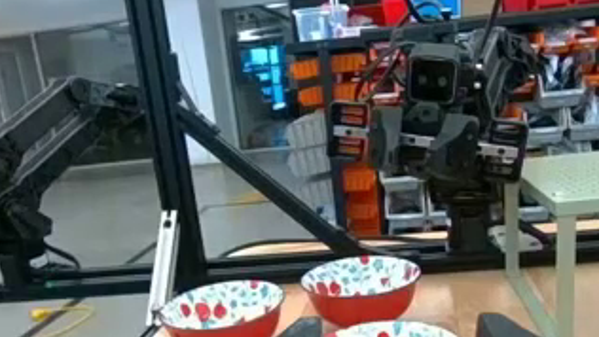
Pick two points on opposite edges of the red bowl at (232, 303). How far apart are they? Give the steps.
Physical size ≈ 9.9 cm
Opposite edges: (169, 334), (279, 312)
Size in pixels = sqrt((279 - 169)^2 + (334 - 312)^2) = 112 px
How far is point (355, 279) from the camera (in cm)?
66.1
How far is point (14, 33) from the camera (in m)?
4.691
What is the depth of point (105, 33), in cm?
469.6
